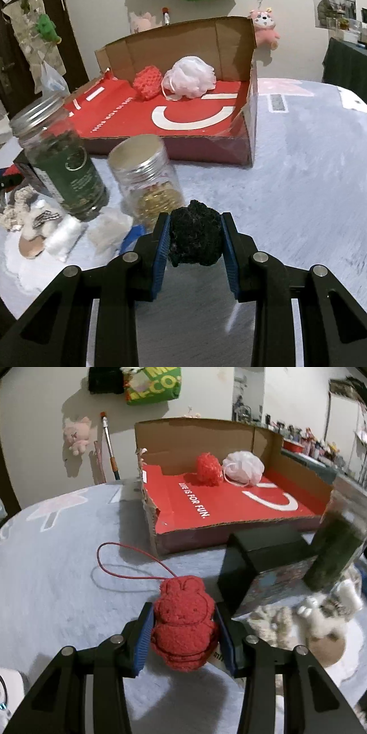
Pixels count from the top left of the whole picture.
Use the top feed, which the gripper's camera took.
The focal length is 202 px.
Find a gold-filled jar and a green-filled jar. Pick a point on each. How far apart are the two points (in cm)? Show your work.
Gold-filled jar: at (146, 185), depth ≈ 12.5 cm
Green-filled jar: at (62, 168), depth ≈ 14.7 cm
Difference across the image ≈ 8.4 cm
Depth difference = 14.7 - 12.5 = 2.2 cm
Straight-line distance = sqrt(difference across the image^2 + depth difference^2) = sqrt(8.4^2 + 2.2^2) = 8.7 cm
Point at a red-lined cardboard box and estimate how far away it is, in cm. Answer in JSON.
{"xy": [238, 145], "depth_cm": 18.0}
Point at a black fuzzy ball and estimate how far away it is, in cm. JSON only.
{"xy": [195, 238], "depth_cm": 10.0}
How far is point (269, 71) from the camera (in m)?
1.109
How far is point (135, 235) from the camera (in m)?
0.149
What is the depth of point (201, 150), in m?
0.199
